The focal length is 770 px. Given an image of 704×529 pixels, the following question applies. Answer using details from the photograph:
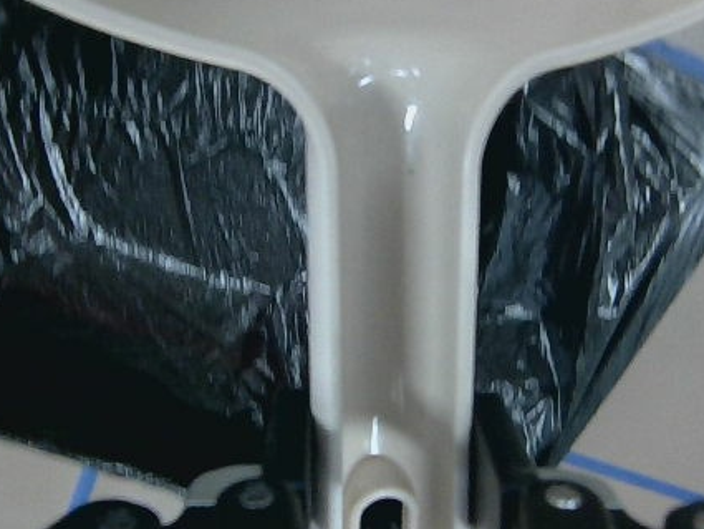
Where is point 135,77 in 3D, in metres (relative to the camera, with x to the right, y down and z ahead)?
(-0.096, -0.083, 0.335)

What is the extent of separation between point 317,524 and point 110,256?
0.841 ft

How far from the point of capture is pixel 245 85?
1.124 ft

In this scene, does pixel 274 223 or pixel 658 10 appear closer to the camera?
pixel 658 10

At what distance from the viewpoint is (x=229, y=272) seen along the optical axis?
376 mm

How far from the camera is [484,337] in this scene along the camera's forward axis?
15.16 inches

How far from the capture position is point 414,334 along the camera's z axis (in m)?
0.141

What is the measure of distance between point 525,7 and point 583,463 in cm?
37.9

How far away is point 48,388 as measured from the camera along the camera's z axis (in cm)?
38.4

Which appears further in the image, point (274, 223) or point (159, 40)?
point (274, 223)

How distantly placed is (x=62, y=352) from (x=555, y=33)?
315 millimetres

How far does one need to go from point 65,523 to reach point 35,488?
1.222ft

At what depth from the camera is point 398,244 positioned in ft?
0.462

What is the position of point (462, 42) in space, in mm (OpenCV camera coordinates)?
(20, -39, 136)

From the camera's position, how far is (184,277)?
37.4 centimetres

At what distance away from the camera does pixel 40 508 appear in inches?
17.07

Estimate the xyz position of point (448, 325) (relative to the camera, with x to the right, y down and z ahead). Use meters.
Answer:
(0.017, 0.011, 0.137)

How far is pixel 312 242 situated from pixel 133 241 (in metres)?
0.247

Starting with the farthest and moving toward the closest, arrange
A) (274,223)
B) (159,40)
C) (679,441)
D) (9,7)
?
(679,441) → (274,223) → (9,7) → (159,40)

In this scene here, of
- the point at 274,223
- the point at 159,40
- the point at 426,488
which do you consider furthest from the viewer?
the point at 274,223

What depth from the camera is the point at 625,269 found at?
0.376 meters

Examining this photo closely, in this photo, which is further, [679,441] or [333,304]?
[679,441]

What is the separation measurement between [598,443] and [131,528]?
41.1 cm
